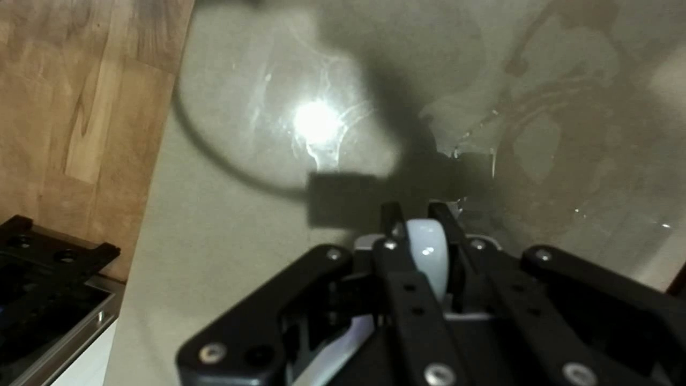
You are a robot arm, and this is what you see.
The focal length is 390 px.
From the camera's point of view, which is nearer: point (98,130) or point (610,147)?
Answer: It's point (610,147).
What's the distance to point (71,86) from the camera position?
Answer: Point (71,86) sits about 106.0 centimetres away.
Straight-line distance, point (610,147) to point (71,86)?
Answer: Straight line: 126.1 centimetres.
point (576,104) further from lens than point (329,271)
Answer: yes
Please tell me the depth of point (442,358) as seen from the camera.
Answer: I'd estimate 7.3 centimetres.
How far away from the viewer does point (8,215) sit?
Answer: It's about 117.3 centimetres away.
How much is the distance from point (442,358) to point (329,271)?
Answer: That's roughly 4.7 centimetres.
